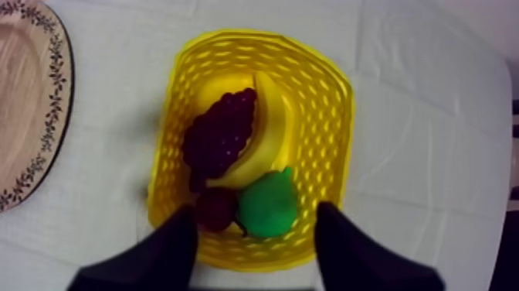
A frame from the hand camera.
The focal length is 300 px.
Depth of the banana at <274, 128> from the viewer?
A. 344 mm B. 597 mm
A

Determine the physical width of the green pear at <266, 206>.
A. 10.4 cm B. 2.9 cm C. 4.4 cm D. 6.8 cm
D

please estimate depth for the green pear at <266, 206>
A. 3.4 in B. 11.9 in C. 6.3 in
B

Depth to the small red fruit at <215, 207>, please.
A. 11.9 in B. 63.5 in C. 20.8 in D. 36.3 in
A

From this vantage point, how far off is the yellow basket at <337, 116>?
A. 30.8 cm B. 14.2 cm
A

